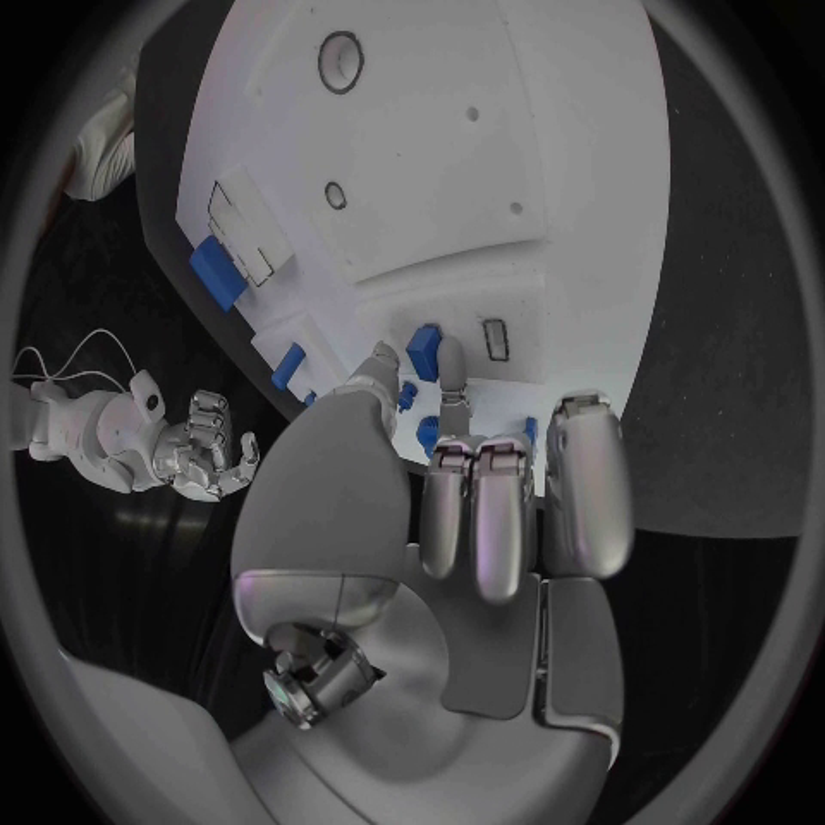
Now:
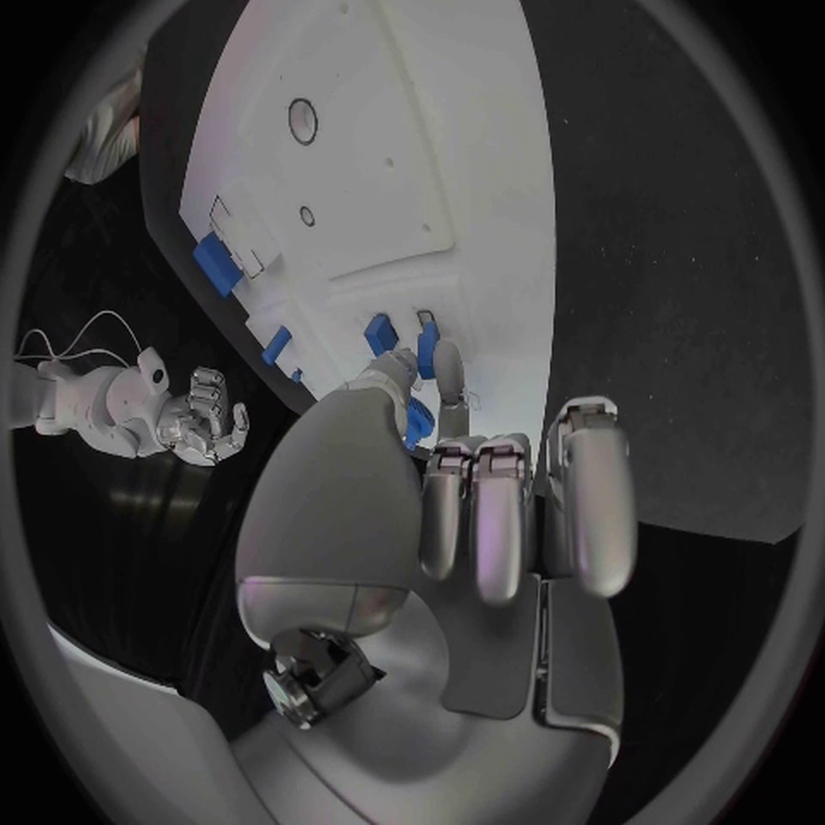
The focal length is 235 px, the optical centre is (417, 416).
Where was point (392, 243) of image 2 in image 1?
[463, 227]
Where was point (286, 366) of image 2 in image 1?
[298, 390]
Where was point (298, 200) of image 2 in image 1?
[324, 174]
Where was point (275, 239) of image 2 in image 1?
[288, 235]
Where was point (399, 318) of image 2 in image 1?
[457, 330]
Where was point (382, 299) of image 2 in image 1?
[434, 306]
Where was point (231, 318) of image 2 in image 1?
[235, 337]
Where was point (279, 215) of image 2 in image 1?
[294, 202]
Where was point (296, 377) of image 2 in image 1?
[309, 401]
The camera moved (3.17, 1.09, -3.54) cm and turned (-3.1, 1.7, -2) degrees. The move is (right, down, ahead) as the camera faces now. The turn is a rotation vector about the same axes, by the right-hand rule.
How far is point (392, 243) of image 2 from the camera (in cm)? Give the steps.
Same point in image 1: (463, 227)
Lens distortion: too large to triangulate
Depth ≈ 11.4 cm
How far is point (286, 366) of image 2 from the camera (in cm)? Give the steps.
Same point in image 1: (298, 390)
Lens distortion: too large to triangulate
Depth ≈ 31.6 cm
